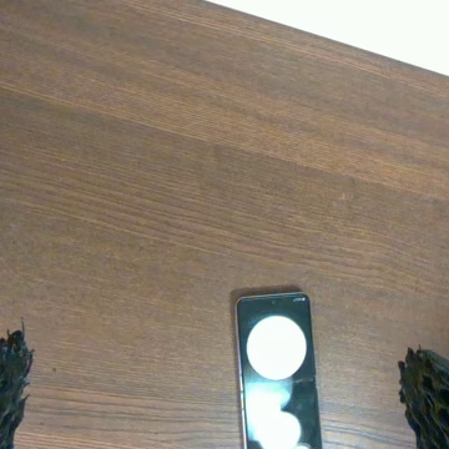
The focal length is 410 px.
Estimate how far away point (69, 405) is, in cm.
33.7
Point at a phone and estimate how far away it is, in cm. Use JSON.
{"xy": [273, 316], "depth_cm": 37.4}
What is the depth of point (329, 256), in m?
0.400
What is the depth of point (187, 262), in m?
0.373
